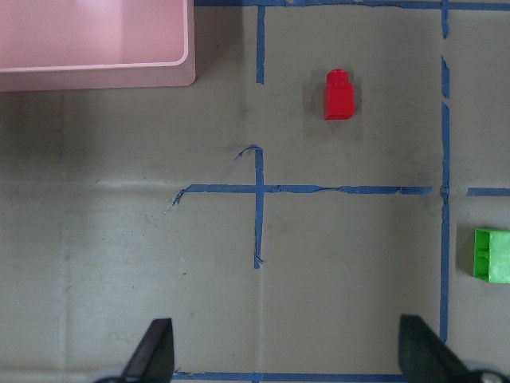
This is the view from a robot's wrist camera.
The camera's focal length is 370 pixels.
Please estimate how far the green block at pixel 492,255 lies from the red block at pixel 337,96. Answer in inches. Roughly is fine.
About 10 inches.
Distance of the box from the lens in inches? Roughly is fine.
About 16 inches.
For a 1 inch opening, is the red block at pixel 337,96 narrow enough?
No.
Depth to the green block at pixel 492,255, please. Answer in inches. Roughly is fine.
About 17 inches.
